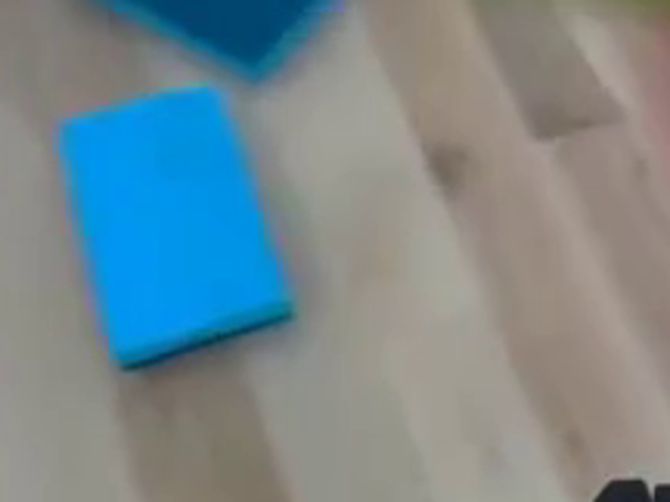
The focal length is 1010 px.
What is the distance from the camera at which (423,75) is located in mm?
426

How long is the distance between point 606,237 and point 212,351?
0.495ft

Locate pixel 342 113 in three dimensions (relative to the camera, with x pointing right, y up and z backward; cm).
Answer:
(0.5, 5.5, -42.3)

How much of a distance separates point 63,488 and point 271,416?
7.3 cm

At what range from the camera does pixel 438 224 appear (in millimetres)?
389

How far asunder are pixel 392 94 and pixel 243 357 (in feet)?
0.414

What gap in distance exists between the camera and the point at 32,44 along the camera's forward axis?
47.1 centimetres

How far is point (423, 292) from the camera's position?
0.376 m

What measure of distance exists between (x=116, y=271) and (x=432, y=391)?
0.122 metres

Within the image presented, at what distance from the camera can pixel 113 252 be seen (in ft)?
1.288

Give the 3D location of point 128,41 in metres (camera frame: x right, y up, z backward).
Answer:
(-0.083, 0.087, -0.462)

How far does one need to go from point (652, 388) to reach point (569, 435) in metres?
0.035

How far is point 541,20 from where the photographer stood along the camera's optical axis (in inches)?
16.98

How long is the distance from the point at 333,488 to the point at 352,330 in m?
0.059

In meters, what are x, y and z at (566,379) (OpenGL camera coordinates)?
(0.081, -0.045, -0.348)

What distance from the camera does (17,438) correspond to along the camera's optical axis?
14.81 inches

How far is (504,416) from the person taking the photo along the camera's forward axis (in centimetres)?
34.5

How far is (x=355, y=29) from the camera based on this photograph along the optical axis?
0.444 metres
